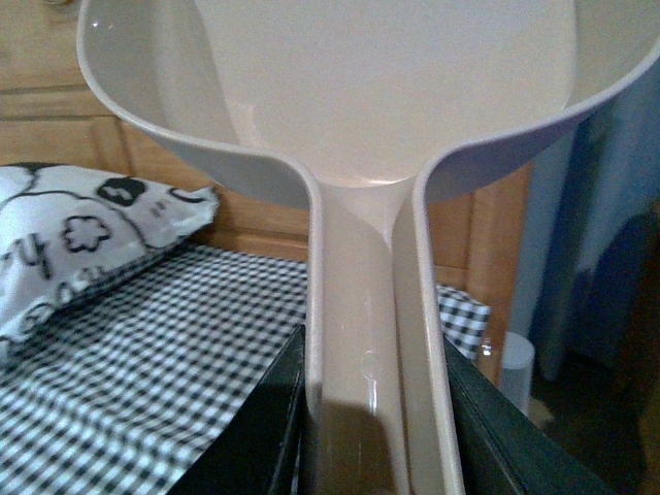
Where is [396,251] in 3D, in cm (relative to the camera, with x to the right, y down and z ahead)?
(1.7, 0.0, 10.7)

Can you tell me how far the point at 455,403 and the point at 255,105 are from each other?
0.172m

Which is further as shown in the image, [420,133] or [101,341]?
[101,341]

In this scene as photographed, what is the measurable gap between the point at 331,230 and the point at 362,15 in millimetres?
143

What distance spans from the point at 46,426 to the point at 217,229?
1.425 feet

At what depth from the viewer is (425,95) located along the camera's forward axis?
0.189 m

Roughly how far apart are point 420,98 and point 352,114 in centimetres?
3.2

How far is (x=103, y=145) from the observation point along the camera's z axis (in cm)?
77.8

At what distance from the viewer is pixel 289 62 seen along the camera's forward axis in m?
0.203

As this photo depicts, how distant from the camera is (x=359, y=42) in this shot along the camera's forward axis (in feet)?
0.646

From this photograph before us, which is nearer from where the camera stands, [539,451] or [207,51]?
[539,451]

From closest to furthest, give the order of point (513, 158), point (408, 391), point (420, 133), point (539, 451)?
point (539, 451)
point (408, 391)
point (513, 158)
point (420, 133)

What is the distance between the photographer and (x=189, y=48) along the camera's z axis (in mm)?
210

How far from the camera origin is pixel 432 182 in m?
0.109

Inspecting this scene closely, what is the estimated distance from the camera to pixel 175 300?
25.16 inches

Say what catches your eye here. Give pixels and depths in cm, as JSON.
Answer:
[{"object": "patterned pillow", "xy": [72, 237], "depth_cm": 55.5}, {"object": "beige dustpan", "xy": [340, 93], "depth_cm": 19.6}]

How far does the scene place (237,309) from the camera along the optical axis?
0.600 metres

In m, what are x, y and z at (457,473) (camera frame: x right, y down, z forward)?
(0.021, 0.037, 0.068)
